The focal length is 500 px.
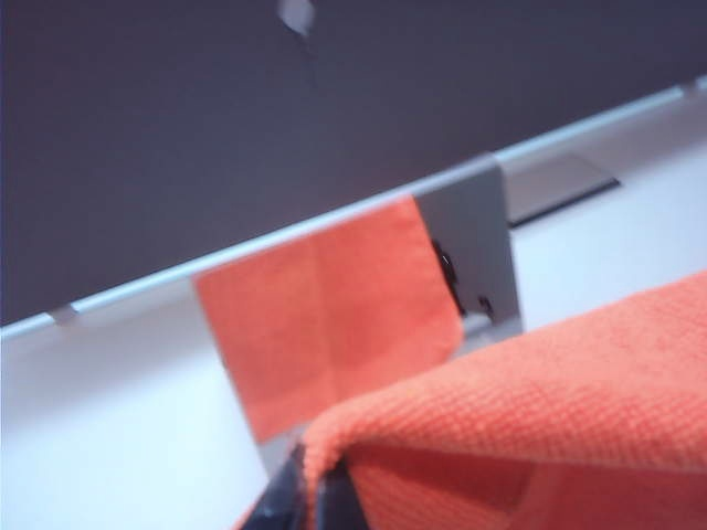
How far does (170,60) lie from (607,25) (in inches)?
22.10

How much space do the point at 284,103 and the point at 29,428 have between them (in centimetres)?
38.4

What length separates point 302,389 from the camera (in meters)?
0.28

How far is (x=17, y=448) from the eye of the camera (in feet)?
1.41

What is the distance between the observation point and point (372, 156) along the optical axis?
1.981 ft

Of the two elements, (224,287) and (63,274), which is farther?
(63,274)

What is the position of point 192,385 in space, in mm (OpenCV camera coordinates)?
(-158, 111, 468)

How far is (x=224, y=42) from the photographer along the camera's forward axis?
1.493 ft

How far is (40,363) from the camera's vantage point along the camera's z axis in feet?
1.65

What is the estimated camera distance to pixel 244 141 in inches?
20.32

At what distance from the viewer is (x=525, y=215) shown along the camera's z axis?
24.50 inches

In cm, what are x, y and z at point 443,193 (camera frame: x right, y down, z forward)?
(4.7, -4.2, 29.0)

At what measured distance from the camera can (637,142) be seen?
0.74 m

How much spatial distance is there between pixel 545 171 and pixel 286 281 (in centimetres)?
54.4

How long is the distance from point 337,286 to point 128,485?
0.27 meters

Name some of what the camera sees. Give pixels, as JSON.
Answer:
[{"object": "mirror", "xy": [481, 236]}, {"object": "cloth", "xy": [551, 385]}]

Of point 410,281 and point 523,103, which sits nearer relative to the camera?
point 410,281

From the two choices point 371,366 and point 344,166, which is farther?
point 344,166
